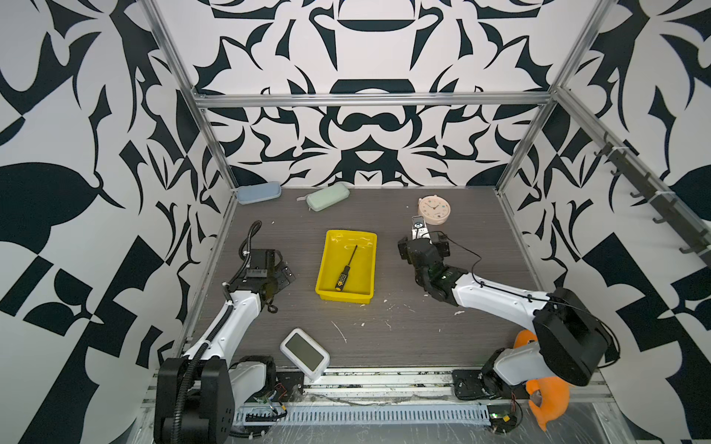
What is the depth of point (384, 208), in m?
1.172
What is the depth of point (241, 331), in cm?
52.2
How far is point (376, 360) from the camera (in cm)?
80.0
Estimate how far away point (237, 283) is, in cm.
62.1
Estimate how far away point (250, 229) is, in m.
0.699
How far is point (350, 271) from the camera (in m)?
0.974
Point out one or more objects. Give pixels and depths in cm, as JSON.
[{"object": "green pencil case", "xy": [320, 200], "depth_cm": 116.7}, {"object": "white digital display device", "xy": [300, 351], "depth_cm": 77.2}, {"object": "pink round clock", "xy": [433, 209], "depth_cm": 112.4}, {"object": "blue pencil case", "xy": [248, 194], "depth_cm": 118.8}]
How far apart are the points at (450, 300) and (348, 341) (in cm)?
35.8
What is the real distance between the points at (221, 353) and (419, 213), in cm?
86.1
